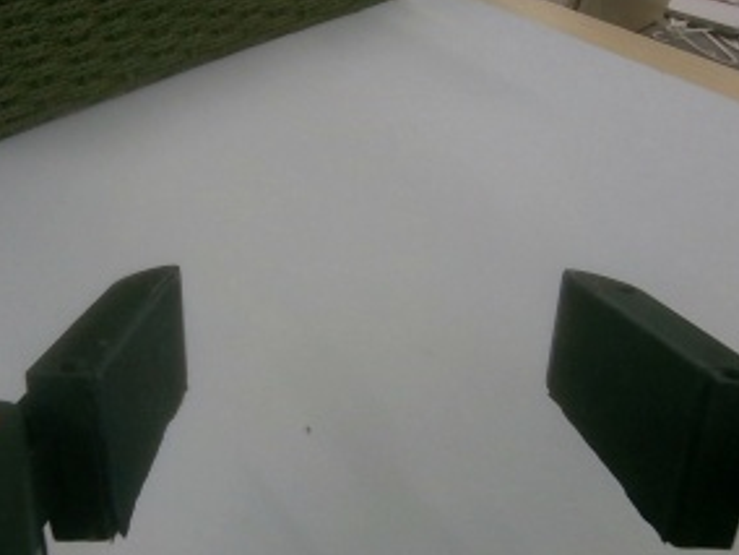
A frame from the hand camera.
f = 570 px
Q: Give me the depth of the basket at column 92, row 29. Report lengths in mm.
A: 322
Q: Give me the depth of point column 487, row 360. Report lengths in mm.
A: 238
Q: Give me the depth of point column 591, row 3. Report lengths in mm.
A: 1677
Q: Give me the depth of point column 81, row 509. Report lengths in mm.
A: 68
